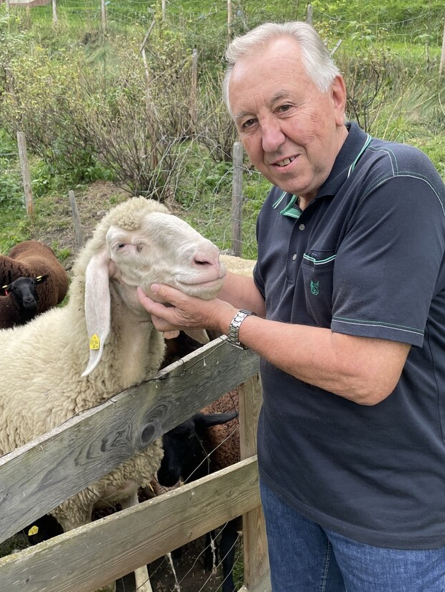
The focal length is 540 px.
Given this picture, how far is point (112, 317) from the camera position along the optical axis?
239 cm

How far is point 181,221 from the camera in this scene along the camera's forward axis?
7.24 ft

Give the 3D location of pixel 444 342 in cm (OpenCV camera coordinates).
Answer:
(59, 12, 147)

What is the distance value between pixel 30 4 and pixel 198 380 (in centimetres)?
3083

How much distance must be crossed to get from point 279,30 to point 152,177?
6.42m

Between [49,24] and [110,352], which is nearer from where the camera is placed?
[110,352]

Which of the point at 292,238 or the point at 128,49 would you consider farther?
the point at 128,49

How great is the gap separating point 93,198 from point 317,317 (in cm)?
778

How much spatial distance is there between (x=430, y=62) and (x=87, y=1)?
20038mm

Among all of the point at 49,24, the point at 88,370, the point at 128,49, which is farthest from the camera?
the point at 49,24

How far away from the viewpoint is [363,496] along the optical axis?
1516 millimetres

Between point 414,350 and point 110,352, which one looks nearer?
point 414,350

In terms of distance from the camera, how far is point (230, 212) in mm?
7614

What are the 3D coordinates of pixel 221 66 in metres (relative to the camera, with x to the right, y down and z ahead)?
(-0.03, -4.78, 11.32)

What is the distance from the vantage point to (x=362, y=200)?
1.38 m

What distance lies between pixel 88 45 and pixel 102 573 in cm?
1828

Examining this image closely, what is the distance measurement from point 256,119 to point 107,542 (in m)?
1.39

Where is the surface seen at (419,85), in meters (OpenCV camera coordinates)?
(3.63, -3.88, 10.15)

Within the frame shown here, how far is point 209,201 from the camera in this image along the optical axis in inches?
310

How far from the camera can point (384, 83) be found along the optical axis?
30.6ft

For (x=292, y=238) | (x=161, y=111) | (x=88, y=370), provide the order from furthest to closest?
(x=161, y=111)
(x=88, y=370)
(x=292, y=238)

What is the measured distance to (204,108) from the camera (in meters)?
8.40

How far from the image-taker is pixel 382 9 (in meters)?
16.0
